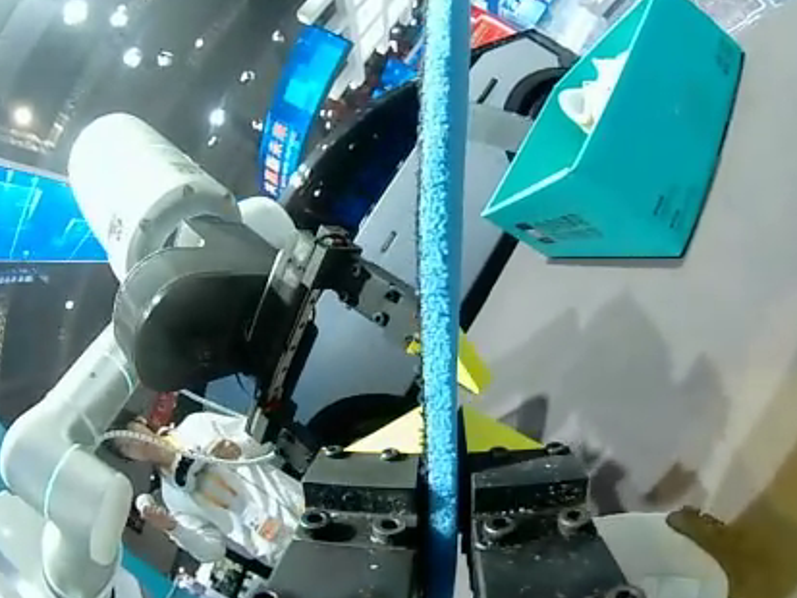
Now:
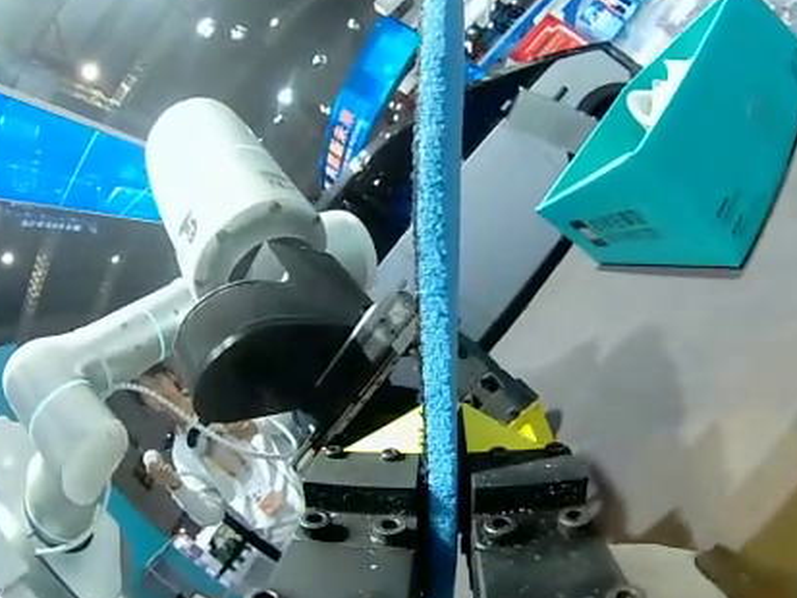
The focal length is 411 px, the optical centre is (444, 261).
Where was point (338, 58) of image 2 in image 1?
[266, 73]
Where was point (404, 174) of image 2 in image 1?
[342, 181]
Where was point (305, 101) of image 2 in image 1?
[237, 119]
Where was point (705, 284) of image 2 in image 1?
[650, 273]
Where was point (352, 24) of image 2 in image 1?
[276, 36]
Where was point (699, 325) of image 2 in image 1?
[649, 312]
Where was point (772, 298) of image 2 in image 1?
[713, 283]
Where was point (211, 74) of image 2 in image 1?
[141, 104]
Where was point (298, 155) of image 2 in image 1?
[235, 174]
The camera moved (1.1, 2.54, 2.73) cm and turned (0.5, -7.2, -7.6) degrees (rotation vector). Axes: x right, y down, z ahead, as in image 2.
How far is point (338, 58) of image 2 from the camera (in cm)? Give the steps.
Match in image 1: (266, 73)
Lens distortion: too large to triangulate
Depth by eye ≈ 642.3 cm
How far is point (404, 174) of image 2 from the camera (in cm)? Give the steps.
Match in image 1: (342, 181)
Lens distortion: small
Corrected for the turn = (342, 181) rotated by (-0.5, 7.2, 7.6) degrees = (406, 177)
Shift in y = 177 - 174 = 3 px, too small to triangulate
Depth by eye ≈ 266.6 cm
